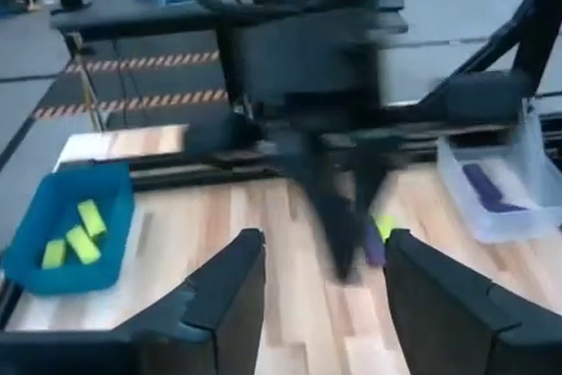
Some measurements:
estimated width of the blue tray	13.9 centimetres.
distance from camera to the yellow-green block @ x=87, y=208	63.1 centimetres.
